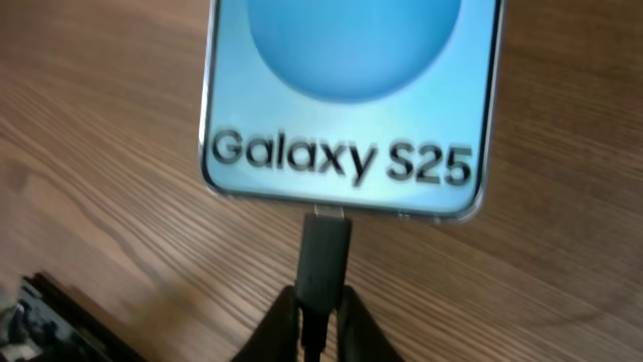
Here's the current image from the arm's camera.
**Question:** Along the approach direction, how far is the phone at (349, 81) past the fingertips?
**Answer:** 0.009 m.

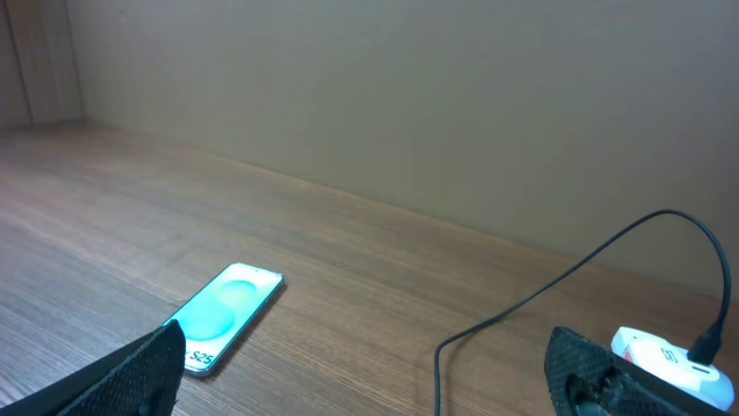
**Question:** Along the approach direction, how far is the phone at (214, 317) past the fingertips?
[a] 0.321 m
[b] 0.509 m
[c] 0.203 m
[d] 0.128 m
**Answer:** [c] 0.203 m

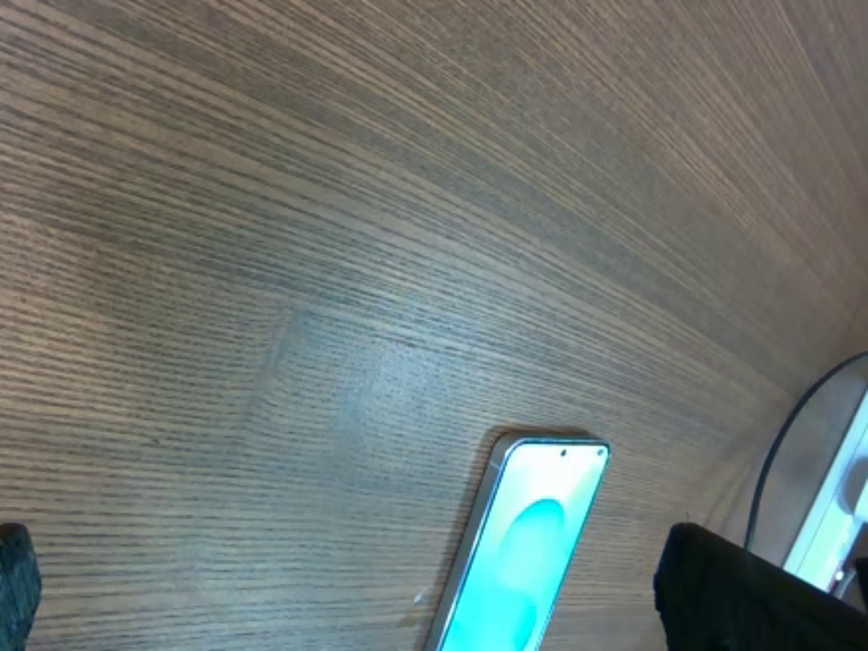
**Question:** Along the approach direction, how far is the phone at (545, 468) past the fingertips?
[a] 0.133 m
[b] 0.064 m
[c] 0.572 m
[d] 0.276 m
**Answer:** [a] 0.133 m

